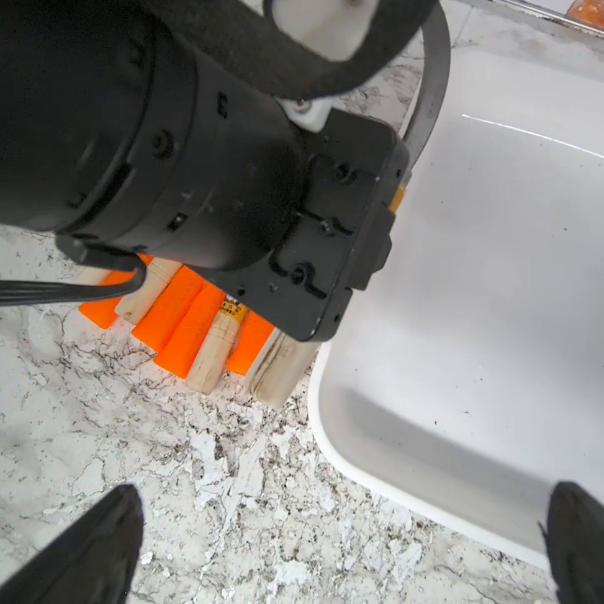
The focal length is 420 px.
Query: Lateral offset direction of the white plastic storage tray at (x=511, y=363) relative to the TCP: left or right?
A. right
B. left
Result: A.
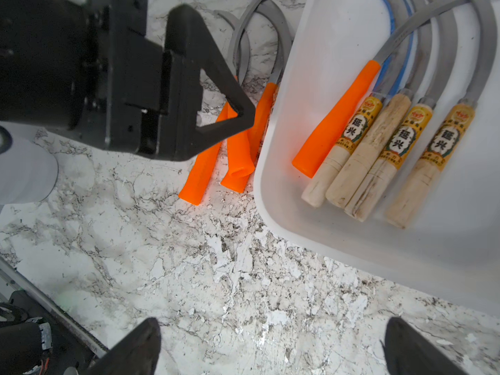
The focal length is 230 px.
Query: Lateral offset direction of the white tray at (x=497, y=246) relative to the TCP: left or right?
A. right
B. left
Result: A.
